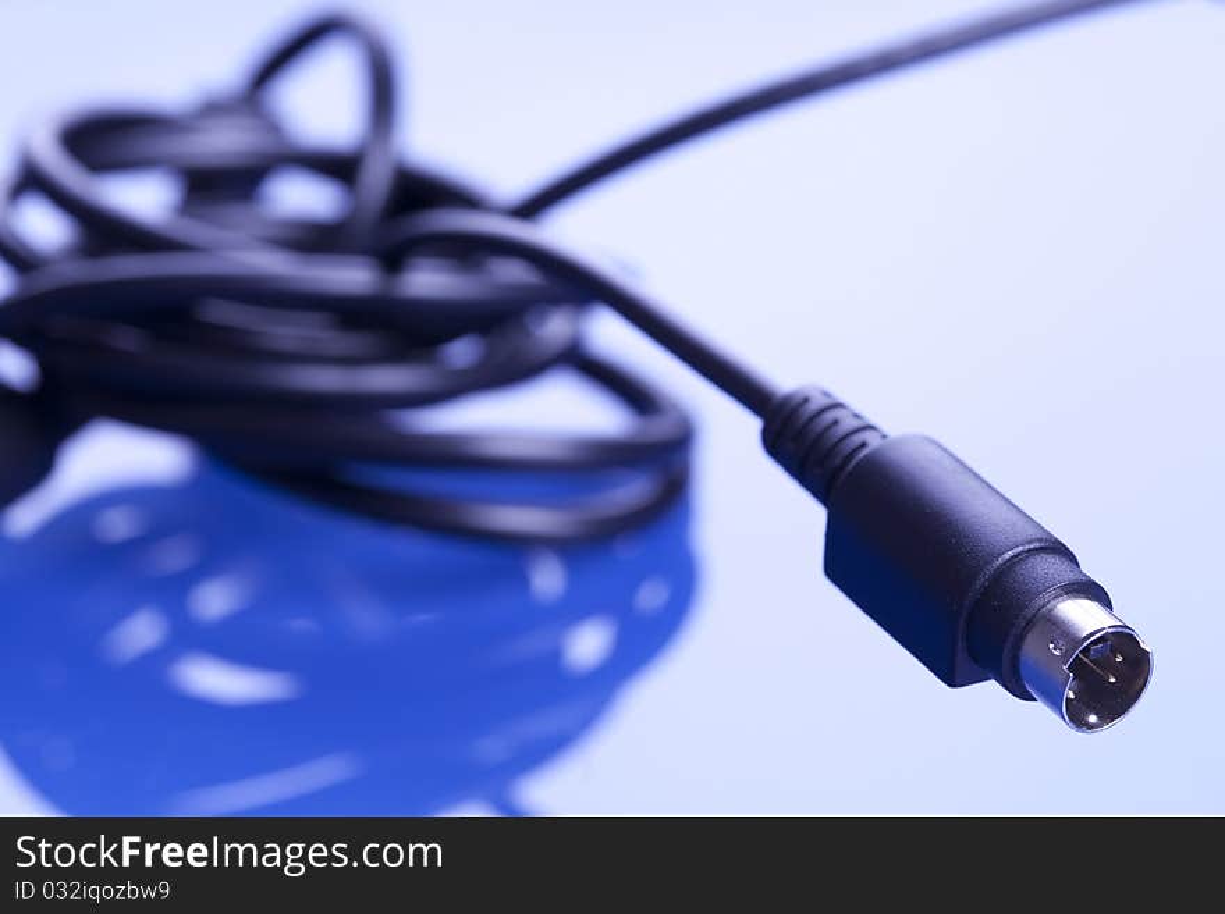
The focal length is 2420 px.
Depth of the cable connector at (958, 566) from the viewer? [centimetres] 19.7 centimetres
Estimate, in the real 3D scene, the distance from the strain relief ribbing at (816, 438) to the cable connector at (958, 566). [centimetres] 2.7 centimetres
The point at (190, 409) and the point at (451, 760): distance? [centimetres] 4.9 centimetres
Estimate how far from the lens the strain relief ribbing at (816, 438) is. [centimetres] 22.0 centimetres
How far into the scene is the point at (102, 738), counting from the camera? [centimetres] 25.8 centimetres
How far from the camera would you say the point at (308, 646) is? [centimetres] 27.3 centimetres
